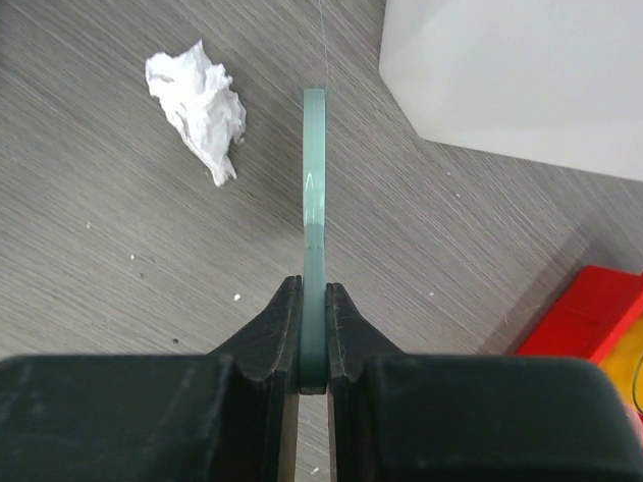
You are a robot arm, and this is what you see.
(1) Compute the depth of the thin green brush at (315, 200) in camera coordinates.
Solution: Approximately 16.8 centimeters.
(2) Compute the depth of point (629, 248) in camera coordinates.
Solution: Approximately 42.3 centimeters.
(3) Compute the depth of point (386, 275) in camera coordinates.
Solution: Approximately 34.3 centimeters.
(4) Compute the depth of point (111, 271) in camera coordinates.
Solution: Approximately 27.7 centimeters.
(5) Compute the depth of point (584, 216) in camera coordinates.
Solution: Approximately 39.5 centimeters.
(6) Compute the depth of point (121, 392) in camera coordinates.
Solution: Approximately 3.3 centimeters.
